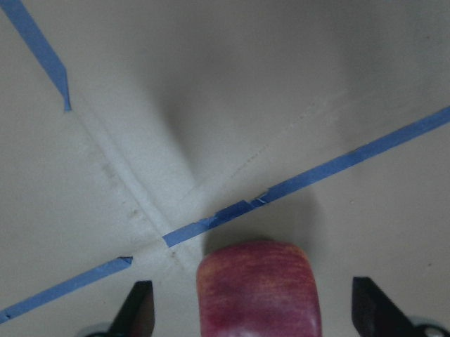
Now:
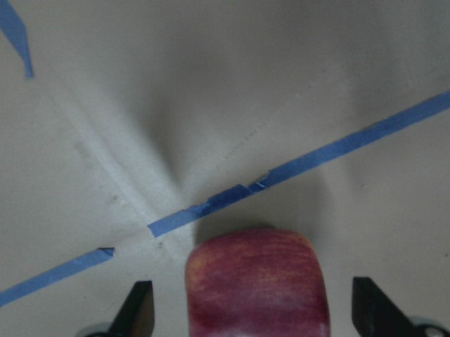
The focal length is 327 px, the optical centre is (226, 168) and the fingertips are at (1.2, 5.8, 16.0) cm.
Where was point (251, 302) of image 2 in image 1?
[253, 305]
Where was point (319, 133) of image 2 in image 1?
[311, 156]
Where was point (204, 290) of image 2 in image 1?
[214, 294]
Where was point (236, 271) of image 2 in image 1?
[241, 278]
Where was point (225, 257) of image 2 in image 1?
[231, 266]
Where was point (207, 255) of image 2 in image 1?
[216, 264]
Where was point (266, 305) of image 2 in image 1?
[266, 307]
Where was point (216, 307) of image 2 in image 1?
[224, 309]
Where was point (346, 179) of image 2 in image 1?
[336, 196]
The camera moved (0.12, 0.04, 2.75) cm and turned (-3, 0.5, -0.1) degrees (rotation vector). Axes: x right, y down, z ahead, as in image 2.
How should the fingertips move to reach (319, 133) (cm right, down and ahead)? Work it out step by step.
In image 1: (311, 156)
Lens distortion: small
Without the rotation = (311, 156) rotated by (3, -0.5, 0.1) degrees = (308, 139)
Parallax in x = 308 - 319 = -11 px
Pixels from centre = 308 - 226 = 82 px
Depth = (focal length * move right - pixels from centre * move ahead) / parallax = (327 * 0.12 - 82 * 2.75) / (-11) = (39.24 - 225.5) / (-11) = -186.26 / (-11) = 16.9 cm
Right of the camera = (x - centre x) * depth / focal length = (319 - 226) * 16.9 / 327 = 4.8 cm
Down from the camera = (y - centre y) * depth / focal length = (133 - 168) * 16.9 / 327 = -1.8 cm
Offset = (right, down, depth) - fingertips = (4.8, -1.8, 16.9) - (1.2, 5.8, 16.0) = (3.6, -7.6, 0.9) cm
Would the fingertips close on that exact spot? no
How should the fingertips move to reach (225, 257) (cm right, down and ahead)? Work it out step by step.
In image 1: (231, 266)
Lens distortion: small
Without the rotation = (231, 266) rotated by (3, -0.5, 0.1) degrees = (228, 248)
Parallax in y = 248 - 257 = -9 px, too small to triangulate
Depth by eye ~ 15.8 cm
Right of the camera = (x - centre x) * depth / focal length = (225 - 226) * 15.8 / 327 = 0.0 cm
Down from the camera = (y - centre y) * depth / focal length = (257 - 168) * 15.8 / 327 = 4.3 cm
Offset = (right, down, depth) - fingertips = (0.0, 4.3, 15.8) - (1.2, 5.8, 16.0) = (-1.2, -1.5, -0.2) cm
Would the fingertips close on that exact spot? maybe
